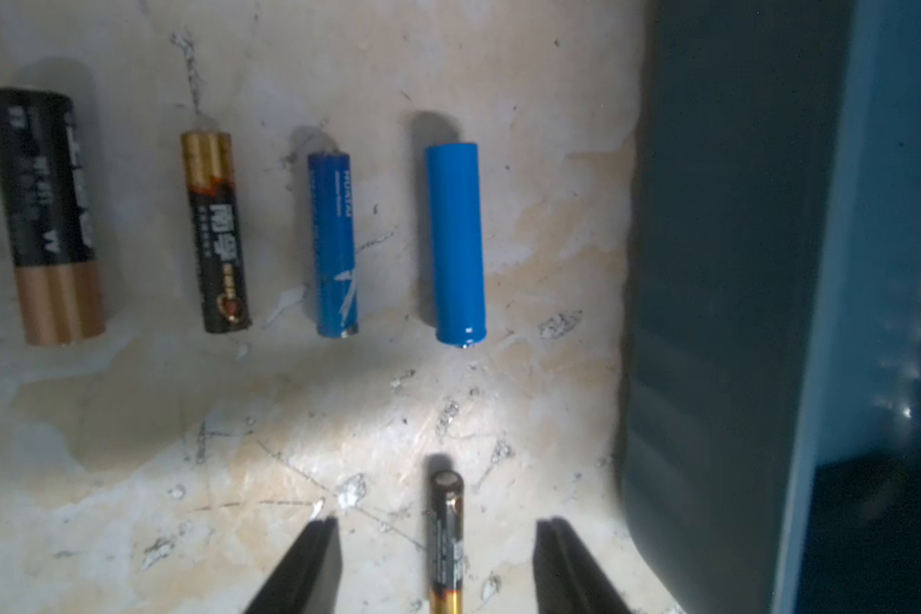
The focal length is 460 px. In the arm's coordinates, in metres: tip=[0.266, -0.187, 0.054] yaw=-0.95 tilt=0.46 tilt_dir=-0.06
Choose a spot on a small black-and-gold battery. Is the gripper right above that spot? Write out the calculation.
Small black-and-gold battery: pixel (443, 552)
Where the gripper would land: (408, 446)
Error right in the picture ≈ 0.008 m
Error up in the picture ≈ -0.028 m
Picture right, in the arm's axes = (cos(yaw), sin(yaw)) = (cos(-0.95), sin(-0.95)) = (0.582, -0.813)
Picture up, in the arm's axes = (-sin(yaw), cos(yaw)) = (0.813, 0.582)
Move = error right · picture right + error up · picture up = 0.008 · (0.582, -0.813) + (-0.028) · (0.813, 0.582) = (-0.018, -0.023) m
New position = tip + move = (0.266, -0.187) + (-0.018, -0.023) = (0.248, -0.210) m
Length of the move = √((-0.018)² + (-0.023)²) = 0.029 m
Lined up (within 0.02 m)? 0.029 ≥ 0.02, so no
